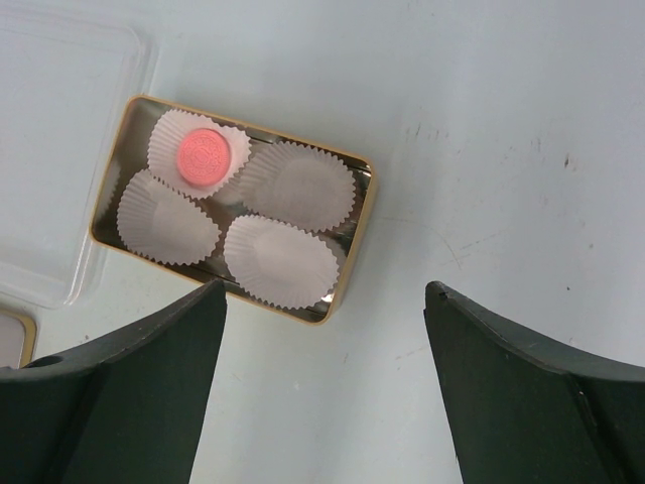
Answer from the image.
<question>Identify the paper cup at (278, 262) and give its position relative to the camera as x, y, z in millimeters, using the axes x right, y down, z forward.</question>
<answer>(-35, 13, 286)</answer>
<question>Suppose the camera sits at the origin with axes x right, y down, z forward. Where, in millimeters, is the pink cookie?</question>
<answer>(-95, -69, 301)</answer>
